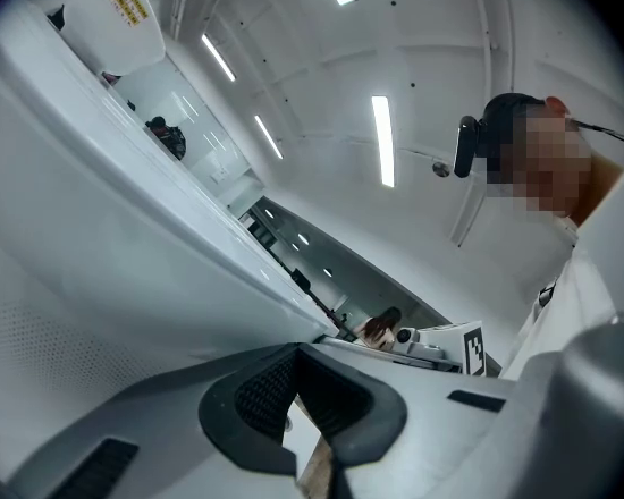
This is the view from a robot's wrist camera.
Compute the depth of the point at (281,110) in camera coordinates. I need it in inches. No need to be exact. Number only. 147
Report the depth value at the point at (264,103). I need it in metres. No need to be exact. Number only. 3.70
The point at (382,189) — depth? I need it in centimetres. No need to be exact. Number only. 344
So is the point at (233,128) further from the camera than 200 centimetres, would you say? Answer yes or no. yes
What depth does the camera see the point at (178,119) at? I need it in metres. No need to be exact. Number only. 2.93
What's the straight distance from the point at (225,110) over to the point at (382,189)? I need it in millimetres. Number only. 4440
